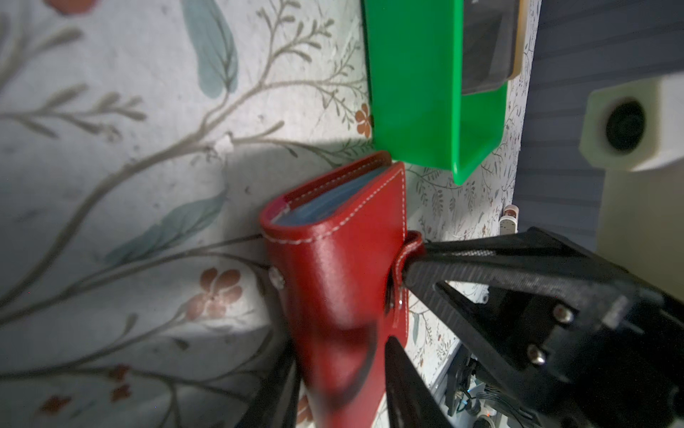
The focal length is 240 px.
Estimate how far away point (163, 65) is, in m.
0.054
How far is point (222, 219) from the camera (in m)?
0.069
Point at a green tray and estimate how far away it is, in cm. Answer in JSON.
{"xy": [438, 128], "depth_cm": 8.6}
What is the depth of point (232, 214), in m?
0.071
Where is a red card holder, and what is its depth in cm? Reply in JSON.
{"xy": [338, 259], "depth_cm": 7.2}
